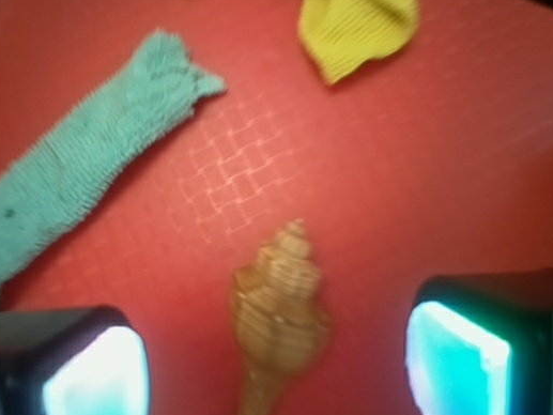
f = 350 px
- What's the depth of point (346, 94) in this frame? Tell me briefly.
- It's 0.14 metres away.
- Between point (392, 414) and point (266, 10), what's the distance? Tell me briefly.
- Around 0.16 metres, point to point.
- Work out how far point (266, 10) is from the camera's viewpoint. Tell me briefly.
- Somewhere near 0.14 metres.
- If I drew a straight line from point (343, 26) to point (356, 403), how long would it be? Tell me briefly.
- My estimate is 0.14 metres.
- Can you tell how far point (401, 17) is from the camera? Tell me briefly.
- 0.13 metres, roughly.
